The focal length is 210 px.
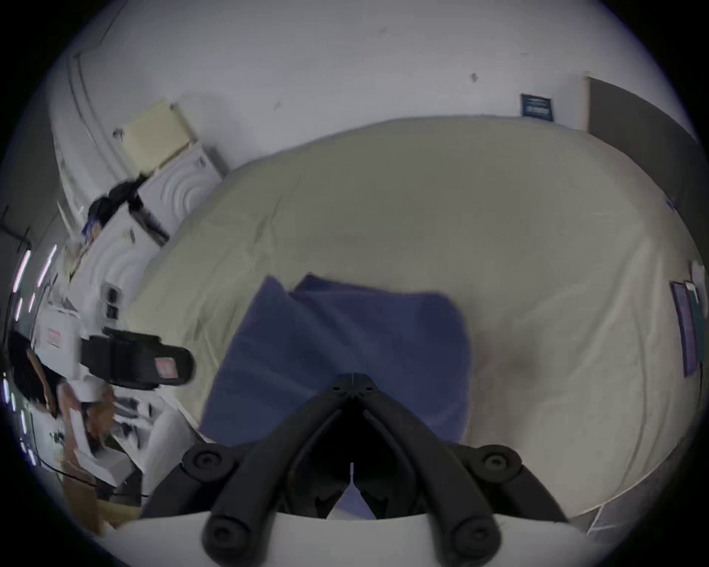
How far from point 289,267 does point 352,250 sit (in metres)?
0.10

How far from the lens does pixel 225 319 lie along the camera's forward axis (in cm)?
28.2

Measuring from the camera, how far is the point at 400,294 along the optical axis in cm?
21.4

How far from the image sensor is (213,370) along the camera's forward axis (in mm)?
237

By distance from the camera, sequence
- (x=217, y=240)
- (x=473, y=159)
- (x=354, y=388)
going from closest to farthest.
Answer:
(x=354, y=388) → (x=473, y=159) → (x=217, y=240)

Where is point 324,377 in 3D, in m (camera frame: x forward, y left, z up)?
(0.194, 0.030, -0.092)

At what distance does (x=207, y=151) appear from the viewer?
3.634 feet

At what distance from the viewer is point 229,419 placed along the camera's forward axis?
7.07 inches

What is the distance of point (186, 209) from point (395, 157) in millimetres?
1199

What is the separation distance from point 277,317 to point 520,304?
271mm

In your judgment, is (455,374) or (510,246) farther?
(510,246)

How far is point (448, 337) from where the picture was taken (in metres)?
0.18

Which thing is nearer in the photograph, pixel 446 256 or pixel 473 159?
pixel 446 256

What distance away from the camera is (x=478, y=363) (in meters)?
0.15

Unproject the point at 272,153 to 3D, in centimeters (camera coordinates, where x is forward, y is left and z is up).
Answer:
(108.0, 51.0, 80.9)

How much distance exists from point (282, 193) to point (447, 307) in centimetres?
48.2

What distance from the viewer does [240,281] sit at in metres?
0.32

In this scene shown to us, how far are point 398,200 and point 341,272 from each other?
16.2cm

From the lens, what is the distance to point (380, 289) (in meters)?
0.23

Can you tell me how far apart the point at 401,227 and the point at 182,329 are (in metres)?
0.44

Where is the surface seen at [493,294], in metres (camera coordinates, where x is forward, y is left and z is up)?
(0.183, -0.141, -0.011)

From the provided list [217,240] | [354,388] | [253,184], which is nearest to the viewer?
[354,388]

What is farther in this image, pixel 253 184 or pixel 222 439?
pixel 253 184
